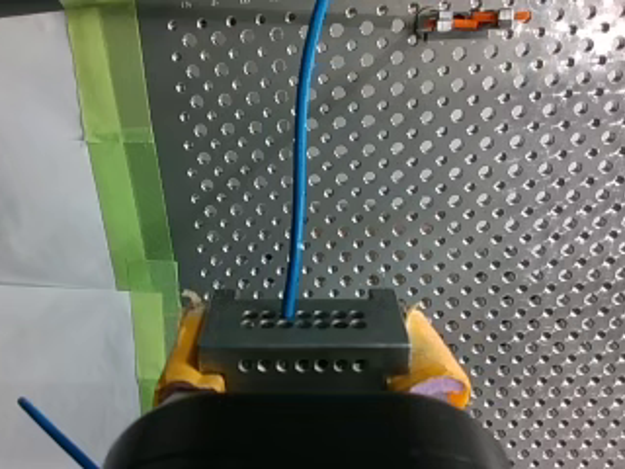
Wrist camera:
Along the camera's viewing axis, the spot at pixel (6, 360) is 50.2 cm out.
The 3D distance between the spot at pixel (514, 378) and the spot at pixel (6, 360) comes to 42.8 cm.
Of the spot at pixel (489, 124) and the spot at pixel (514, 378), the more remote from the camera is the spot at pixel (514, 378).
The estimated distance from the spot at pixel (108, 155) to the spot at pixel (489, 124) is 27.2 cm.
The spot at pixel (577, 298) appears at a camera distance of 44.7 cm.
